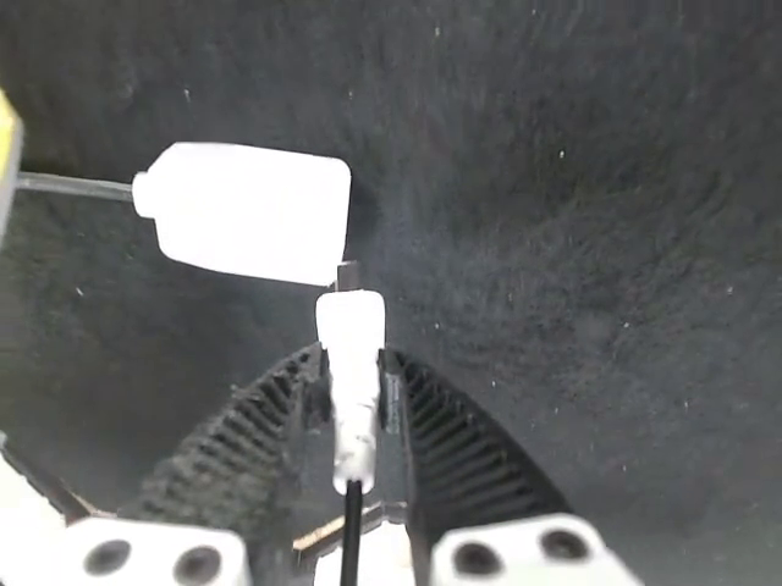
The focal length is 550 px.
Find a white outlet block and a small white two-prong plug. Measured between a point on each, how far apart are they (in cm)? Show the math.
White outlet block: at (251, 226), depth ≈ 14.1 cm
Small white two-prong plug: at (351, 354), depth ≈ 12.8 cm
Offset across the image ≈ 4.1 cm
Depth offset = 14.1 − 12.8 = 1.3 cm
Straight-line distance = √(offset across the image² + depth offset²) = √(4.1² + 1.3²) = 4.3 cm
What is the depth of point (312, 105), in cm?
14.2
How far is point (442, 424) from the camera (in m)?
0.10
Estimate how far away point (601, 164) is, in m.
0.15
